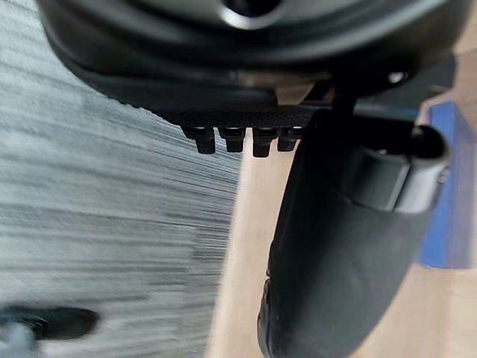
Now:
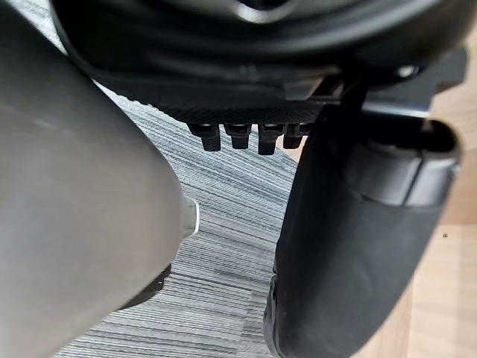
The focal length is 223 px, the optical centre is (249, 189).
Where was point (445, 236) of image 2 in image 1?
hidden
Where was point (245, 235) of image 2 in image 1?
[186, 184]
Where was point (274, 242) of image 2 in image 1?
[213, 188]
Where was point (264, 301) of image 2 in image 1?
[207, 233]
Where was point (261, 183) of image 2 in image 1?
hidden
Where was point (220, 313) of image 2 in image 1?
[171, 245]
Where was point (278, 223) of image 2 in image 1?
[215, 172]
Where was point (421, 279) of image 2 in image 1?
hidden
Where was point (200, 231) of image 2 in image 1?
[147, 184]
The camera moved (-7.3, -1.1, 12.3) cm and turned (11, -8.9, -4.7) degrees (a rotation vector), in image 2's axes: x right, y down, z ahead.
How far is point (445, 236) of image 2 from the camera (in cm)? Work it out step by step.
Same point in image 1: hidden, so can't triangulate
Estimated depth ≈ 58.9 cm
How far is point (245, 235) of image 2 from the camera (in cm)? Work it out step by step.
Same point in image 1: (186, 184)
Lens distortion: small
Without the rotation = (186, 184) rotated by (-11, 8.9, 4.7) degrees = (221, 223)
Parallax in x = 221 − 245 = -24 px
Pixels from centre = 221 − 249 = -28 px
Depth = (focal length × move right − pixels from centre × move ahead) / parallax = (223 × (-7.3) − (-28) × 12.3) / (-24) = (-1627.9 − (-344.4)) / (-24) = -1283.5 / (-24) = 53.5 cm
